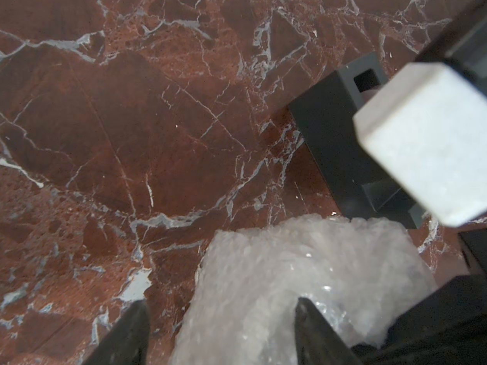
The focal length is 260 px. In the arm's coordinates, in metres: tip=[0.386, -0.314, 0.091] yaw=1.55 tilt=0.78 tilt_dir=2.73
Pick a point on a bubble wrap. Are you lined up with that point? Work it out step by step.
Bubble wrap: pixel (352, 264)
Spot straight below the gripper: (176, 279)
Error right in the picture ≈ 0.061 m
Error up in the picture ≈ 0.014 m
Picture right, in the arm's axes = (cos(yaw), sin(yaw)) = (cos(1.55), sin(1.55)) = (0.021, 1.000)
Picture up, in the arm's axes = (-sin(yaw), cos(yaw)) = (-1.000, 0.021)
Move = error right · picture right + error up · picture up = 0.061 · (0.021, 1.000) + 0.014 · (-1.000, 0.021) = (-0.013, 0.061) m
New position = tip + move = (0.386, -0.314) + (-0.013, 0.061) = (0.373, -0.253) m
Length of the move = √((-0.013)² + 0.061²) = 0.062 m
Lined up (within 0.02 m)? 0.062 ≥ 0.02, so no
